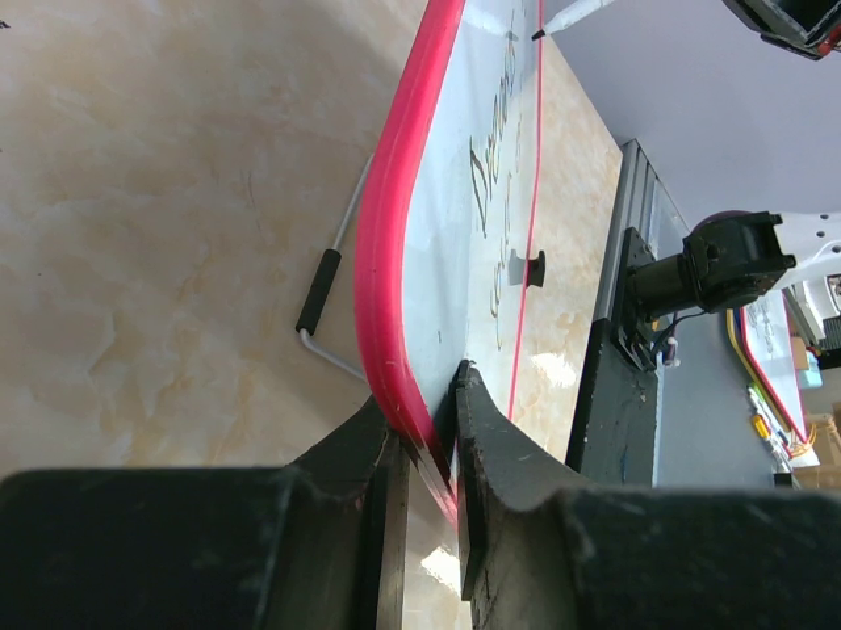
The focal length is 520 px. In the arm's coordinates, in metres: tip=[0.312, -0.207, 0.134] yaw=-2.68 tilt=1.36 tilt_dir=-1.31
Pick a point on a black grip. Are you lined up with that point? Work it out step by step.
Black grip: pixel (325, 274)
Where the gripper would land if it went straight down: (251, 438)
Offset right in the picture ≈ 0.027 m
Offset up in the picture ≈ 0.090 m
Picture right, in the arm's axes = (cos(yaw), sin(yaw)) = (cos(-2.68), sin(-2.68)) = (-0.895, -0.445)
Picture up, in the arm's axes = (-sin(yaw), cos(yaw)) = (0.445, -0.895)
Move = offset right * picture right + offset up * picture up = 0.027 * (-0.895, -0.445) + 0.090 * (0.445, -0.895) = (0.016, -0.093) m
Goal = tip + move = (0.312, -0.207) + (0.016, -0.093) = (0.328, -0.300) m
Length of the move = sqrt(0.016^2 + (-0.093)^2) = 0.094 m
Lined up (within 0.02 m)? 0.094 >= 0.02, so no
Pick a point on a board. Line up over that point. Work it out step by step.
Board: pixel (451, 189)
Where the gripper would land if it went straight down: (251, 438)
Offset right in the picture ≈ -0.030 m, after correcting for the viewing angle (in raw pixels, the point is right of the landing spot)
Offset up in the picture ≈ 0.029 m
Picture right, in the arm's axes = (cos(yaw), sin(yaw)) = (cos(-2.68), sin(-2.68)) = (-0.895, -0.445)
Picture up, in the arm's axes = (-sin(yaw), cos(yaw)) = (0.445, -0.895)
Move = offset right * picture right + offset up * picture up = -0.030 * (-0.895, -0.445) + 0.029 * (0.445, -0.895) = (0.040, -0.013) m
Goal = tip + move = (0.312, -0.207) + (0.040, -0.013) = (0.352, -0.220) m
Length of the move = sqrt(0.040^2 + (-0.013)^2) = 0.042 m
Already lined up (within 0.02 m)? 0.042 >= 0.02, so no
